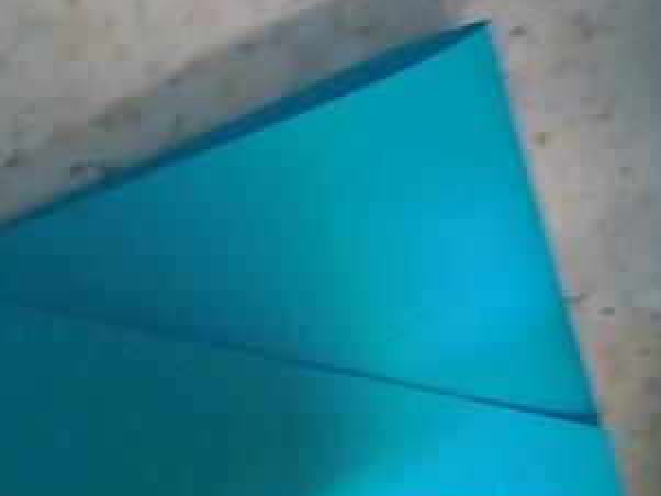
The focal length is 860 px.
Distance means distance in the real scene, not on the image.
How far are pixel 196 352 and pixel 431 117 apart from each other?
0.04 meters

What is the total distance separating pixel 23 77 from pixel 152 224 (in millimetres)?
19

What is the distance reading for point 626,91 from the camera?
5.38 inches

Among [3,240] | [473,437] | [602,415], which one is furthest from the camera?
[602,415]

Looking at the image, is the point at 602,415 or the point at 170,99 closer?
the point at 170,99

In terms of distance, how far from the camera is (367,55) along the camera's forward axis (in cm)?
11.1

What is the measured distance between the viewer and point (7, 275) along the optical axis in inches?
3.45

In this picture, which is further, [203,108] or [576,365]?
[576,365]

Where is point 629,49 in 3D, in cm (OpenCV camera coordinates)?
(5.0, -3.3, 13.6)

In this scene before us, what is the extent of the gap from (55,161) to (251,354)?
1.14 inches

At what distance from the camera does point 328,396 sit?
4.08 inches

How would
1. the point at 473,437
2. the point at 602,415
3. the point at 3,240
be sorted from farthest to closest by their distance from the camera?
the point at 602,415, the point at 473,437, the point at 3,240

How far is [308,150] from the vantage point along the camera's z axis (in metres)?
0.10

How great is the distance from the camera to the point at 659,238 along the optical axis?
144 mm

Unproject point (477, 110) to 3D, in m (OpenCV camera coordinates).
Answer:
(0.019, -0.018, 0.110)

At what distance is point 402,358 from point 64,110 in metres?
0.05

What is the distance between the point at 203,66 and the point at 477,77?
0.04m

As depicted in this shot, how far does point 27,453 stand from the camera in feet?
0.29

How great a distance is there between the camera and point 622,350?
0.461 ft

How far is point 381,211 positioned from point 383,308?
1.2 cm

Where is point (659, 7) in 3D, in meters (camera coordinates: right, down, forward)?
(0.057, -0.042, 0.140)

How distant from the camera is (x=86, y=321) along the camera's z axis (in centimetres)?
9.0
